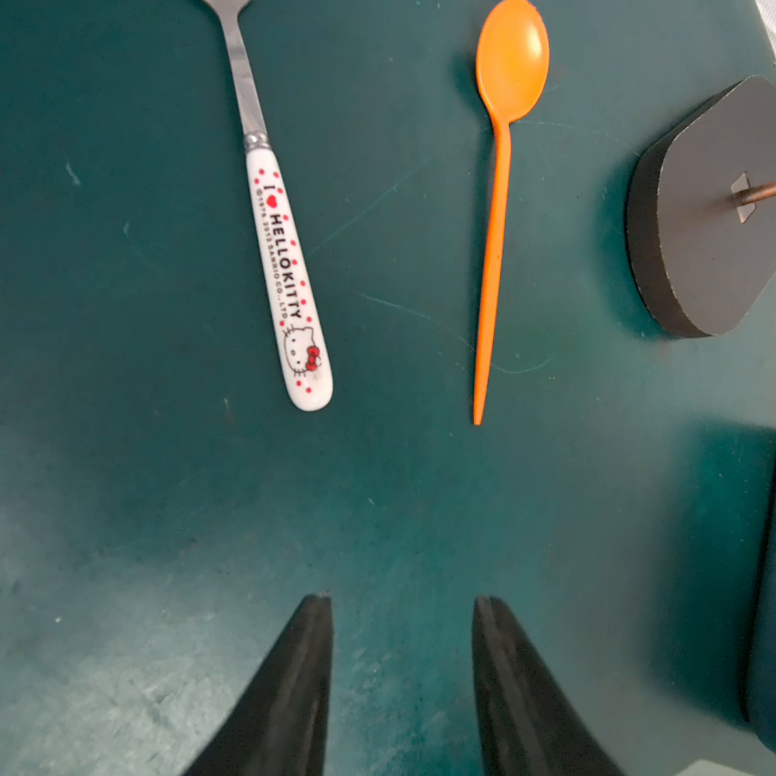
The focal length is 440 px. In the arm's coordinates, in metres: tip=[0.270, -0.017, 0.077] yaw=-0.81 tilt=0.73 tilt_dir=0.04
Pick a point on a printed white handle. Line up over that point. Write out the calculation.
Printed white handle: pixel (292, 301)
Going straight down, the gripper lands at: (307, 541)
Offset right in the picture ≈ -0.009 m
Offset up in the picture ≈ 0.076 m
Picture right, in the arm's axes = (cos(yaw), sin(yaw)) = (cos(-0.81), sin(-0.81)) = (0.689, -0.724)
Picture up, in the arm's axes = (-sin(yaw), cos(yaw)) = (0.724, 0.689)
Move = offset right × picture right + offset up × picture up = -0.009 × (0.689, -0.724) + 0.076 × (0.724, 0.689) = (0.049, 0.059) m
Goal = tip + move = (0.270, -0.017) + (0.049, 0.059) = (0.319, 0.042) m
Distance to move = √(0.049² + 0.059²) = 0.077 m
Lined up before the move (within 0.02 m)? 0.077 ≥ 0.02, so no
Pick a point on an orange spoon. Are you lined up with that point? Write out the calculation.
Orange spoon: pixel (512, 50)
Going straight down, the gripper lands at: (307, 541)
Offset right in the picture ≈ 0.085 m
Offset up in the picture ≈ 0.190 m
Picture right, in the arm's axes = (cos(yaw), sin(yaw)) = (cos(-0.81), sin(-0.81)) = (0.689, -0.724)
Picture up, in the arm's axes = (-sin(yaw), cos(yaw)) = (0.724, 0.689)
Move = offset right × picture right + offset up × picture up = 0.085 × (0.689, -0.724) + 0.190 × (0.724, 0.689) = (0.196, 0.069) m
Goal = tip + move = (0.270, -0.017) + (0.196, 0.069) = (0.466, 0.052) m
Distance to move = √(0.196² + 0.069²) = 0.208 m
Lined up (within 0.02 m)? 0.208 ≥ 0.02, so no
